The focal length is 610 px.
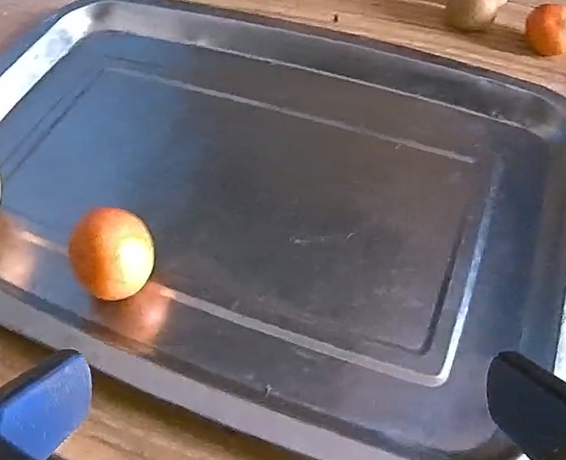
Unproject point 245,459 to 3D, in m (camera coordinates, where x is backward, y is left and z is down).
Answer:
(-0.185, 0.012, 0.073)

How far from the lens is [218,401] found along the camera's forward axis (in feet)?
0.606

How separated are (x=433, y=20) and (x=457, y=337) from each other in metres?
0.200

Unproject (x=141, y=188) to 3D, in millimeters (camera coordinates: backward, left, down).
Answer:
(-256, 60, -18)

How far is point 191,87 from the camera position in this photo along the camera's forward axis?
0.294 m

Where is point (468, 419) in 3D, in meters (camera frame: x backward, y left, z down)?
(-0.188, -0.060, 0.062)

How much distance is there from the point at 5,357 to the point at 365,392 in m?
0.130

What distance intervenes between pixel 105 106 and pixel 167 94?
3.1cm

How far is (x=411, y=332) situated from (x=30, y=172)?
18.1 centimetres

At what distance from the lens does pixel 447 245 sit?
232 millimetres

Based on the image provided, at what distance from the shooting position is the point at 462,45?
313 mm

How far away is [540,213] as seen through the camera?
23.9 cm

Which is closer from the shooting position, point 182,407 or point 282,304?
point 182,407

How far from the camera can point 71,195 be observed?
0.254 m

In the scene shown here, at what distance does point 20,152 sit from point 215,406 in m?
0.164

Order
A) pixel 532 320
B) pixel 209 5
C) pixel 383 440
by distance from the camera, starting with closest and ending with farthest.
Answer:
pixel 383 440
pixel 532 320
pixel 209 5

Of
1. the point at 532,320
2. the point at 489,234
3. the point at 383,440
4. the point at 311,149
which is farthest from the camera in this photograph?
the point at 311,149

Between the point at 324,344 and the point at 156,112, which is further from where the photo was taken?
the point at 156,112

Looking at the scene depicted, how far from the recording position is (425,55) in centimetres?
28.4

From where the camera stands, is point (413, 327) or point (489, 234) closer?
point (413, 327)

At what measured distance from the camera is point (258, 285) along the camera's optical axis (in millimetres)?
225

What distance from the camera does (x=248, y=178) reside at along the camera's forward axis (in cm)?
25.7

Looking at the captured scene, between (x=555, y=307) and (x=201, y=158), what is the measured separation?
0.158 m
